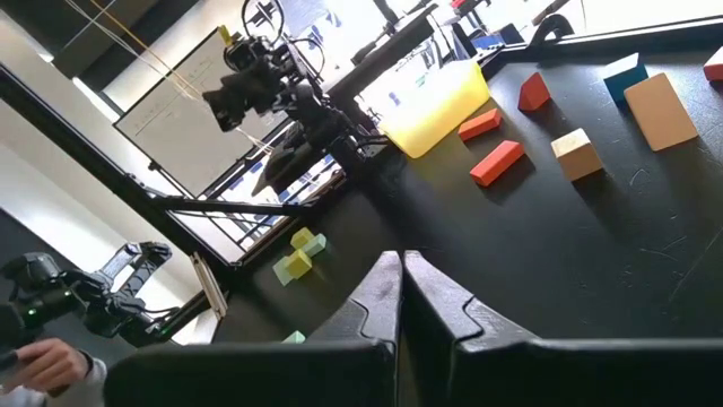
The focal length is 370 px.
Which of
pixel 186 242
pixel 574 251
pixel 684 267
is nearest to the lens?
pixel 684 267

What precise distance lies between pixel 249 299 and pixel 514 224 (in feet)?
1.617

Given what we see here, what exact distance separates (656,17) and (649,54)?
2.25 inches

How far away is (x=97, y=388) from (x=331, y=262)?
42.4 cm

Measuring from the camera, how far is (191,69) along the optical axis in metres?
2.638

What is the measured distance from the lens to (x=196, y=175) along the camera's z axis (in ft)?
8.976

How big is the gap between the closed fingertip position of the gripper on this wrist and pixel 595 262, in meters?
0.216

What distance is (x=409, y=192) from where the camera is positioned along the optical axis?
552 millimetres

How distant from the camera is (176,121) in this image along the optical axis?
2.617 meters

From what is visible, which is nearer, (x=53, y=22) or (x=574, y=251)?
(x=574, y=251)

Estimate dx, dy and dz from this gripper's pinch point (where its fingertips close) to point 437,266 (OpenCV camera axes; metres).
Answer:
(0.060, 0.044, 0.267)

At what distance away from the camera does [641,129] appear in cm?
33.0

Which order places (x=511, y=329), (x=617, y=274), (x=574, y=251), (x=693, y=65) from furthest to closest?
1. (x=693, y=65)
2. (x=574, y=251)
3. (x=617, y=274)
4. (x=511, y=329)

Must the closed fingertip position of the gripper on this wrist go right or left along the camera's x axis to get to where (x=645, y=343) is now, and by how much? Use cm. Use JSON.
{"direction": "right", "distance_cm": 1.7}

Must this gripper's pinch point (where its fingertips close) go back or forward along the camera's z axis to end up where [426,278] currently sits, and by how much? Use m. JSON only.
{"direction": "back", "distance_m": 0.024}

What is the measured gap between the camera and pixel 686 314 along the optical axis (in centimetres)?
20.1

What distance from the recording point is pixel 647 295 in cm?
22.2

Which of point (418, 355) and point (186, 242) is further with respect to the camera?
point (186, 242)

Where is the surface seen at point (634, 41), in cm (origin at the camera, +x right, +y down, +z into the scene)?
(31.3, -19.4, 43.0)

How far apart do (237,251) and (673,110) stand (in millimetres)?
752

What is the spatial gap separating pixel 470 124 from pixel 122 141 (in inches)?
108.25

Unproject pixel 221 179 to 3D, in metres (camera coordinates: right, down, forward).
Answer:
(-1.123, -0.201, 2.808)

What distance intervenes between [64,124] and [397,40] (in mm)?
795

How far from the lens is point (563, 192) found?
33.6 cm

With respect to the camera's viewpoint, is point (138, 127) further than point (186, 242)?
Yes

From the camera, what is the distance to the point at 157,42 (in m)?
3.089

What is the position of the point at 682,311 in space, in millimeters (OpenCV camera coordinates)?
(176, 59, 204)
